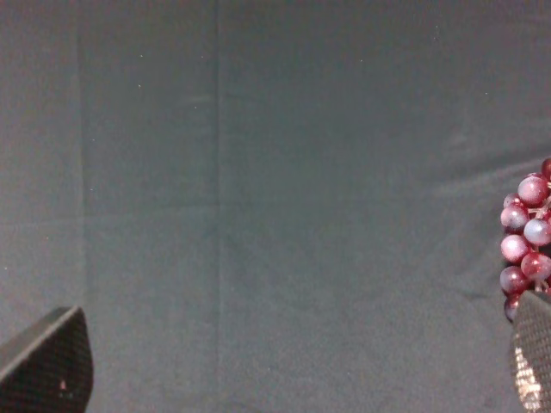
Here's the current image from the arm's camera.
From the lens, the point at (337, 80) is about 470 millimeters away.
From the lens, the point at (300, 93) is about 463 millimeters away.
From the lens, the point at (505, 144) is about 430 millimeters away.
From the lens, the point at (34, 50) is about 494 millimeters away.
From the lens, the point at (546, 101) is about 453 millimeters away.
From the lens, the point at (241, 241) is about 386 millimeters away.
Judging by eye, the point at (259, 278) is 371 millimeters from the camera.
